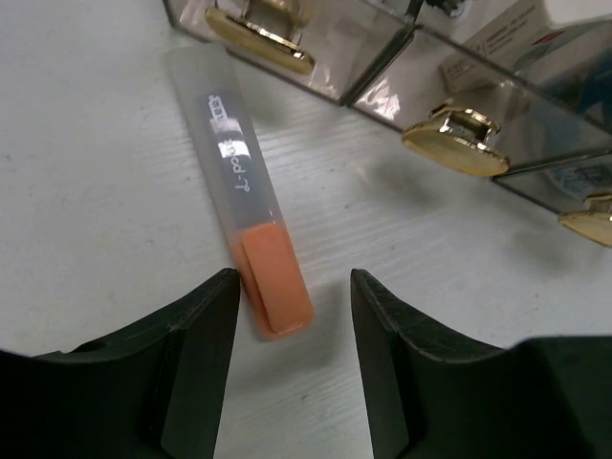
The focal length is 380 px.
In the real world, how long is the orange highlighter? I need it in cm. Answer: 12 cm
check: width of the orange highlighter < 1 cm? Answer: no
